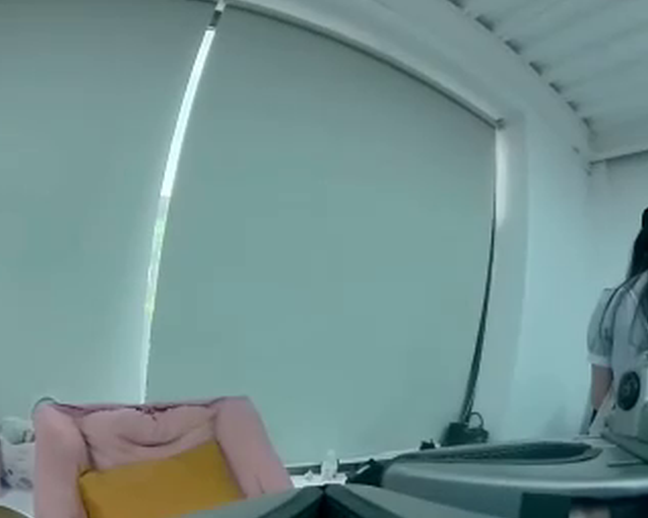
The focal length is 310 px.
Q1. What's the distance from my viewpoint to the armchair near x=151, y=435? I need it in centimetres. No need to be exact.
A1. 66 centimetres

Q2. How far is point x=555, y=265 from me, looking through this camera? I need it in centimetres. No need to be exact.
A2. 174 centimetres

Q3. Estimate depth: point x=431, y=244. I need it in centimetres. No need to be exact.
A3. 162 centimetres

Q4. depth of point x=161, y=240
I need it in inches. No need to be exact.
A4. 42 inches

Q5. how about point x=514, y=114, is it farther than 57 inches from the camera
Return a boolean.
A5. true

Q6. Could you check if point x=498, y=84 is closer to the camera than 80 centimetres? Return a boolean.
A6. false

